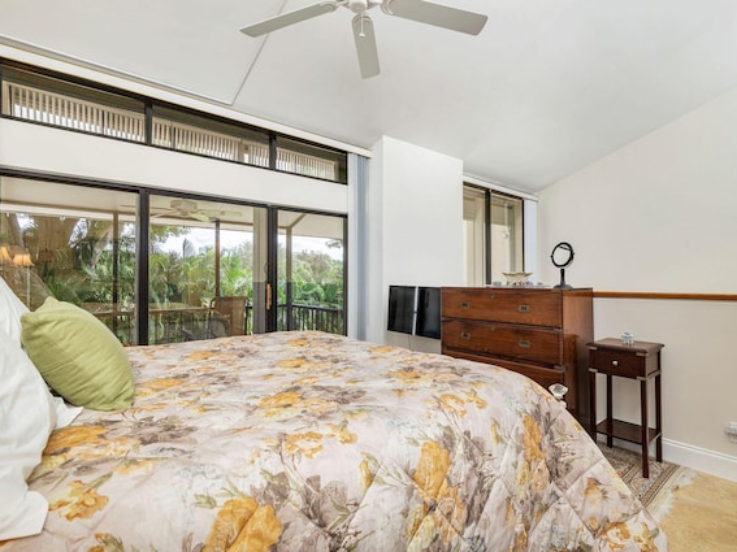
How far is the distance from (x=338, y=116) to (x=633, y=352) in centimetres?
268

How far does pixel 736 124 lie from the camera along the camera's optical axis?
3.05m

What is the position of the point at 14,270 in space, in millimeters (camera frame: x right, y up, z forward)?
(-1996, 29, 2390)

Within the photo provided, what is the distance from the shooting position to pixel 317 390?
1.28m

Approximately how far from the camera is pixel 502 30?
2517 mm

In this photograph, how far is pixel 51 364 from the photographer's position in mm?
1101

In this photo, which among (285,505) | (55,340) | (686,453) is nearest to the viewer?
(285,505)

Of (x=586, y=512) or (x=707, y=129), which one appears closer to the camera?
(x=586, y=512)

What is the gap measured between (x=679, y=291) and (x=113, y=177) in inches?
169

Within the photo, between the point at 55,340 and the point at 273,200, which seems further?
the point at 273,200

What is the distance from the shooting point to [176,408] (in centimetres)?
113

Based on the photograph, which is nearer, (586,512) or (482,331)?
(586,512)

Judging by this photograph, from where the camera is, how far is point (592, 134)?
11.9 ft

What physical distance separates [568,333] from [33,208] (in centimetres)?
338

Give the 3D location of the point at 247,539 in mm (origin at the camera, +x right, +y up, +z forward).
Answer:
(-217, -477, 743)

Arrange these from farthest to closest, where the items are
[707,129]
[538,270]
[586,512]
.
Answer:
[538,270], [707,129], [586,512]

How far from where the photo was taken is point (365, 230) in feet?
12.2

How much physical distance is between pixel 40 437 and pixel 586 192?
4.55 metres

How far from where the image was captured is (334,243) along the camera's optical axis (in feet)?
12.3

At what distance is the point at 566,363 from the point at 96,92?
3.46 meters

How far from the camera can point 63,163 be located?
2.47 m

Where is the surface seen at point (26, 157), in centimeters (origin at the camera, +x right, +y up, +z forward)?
(-192, 67, 237)

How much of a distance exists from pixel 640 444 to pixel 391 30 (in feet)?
10.2
